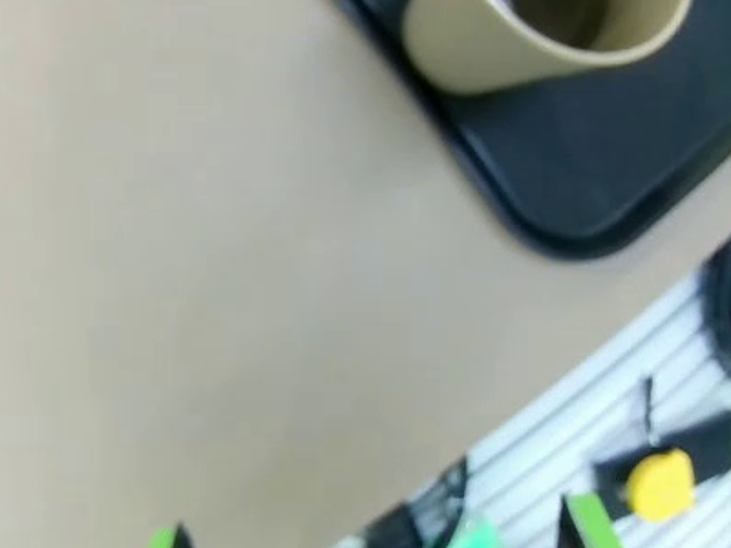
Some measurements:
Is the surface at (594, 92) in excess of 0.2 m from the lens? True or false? true
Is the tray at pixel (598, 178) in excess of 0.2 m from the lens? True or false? true
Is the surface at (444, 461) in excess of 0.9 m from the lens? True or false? false
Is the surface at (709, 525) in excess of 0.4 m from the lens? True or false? true
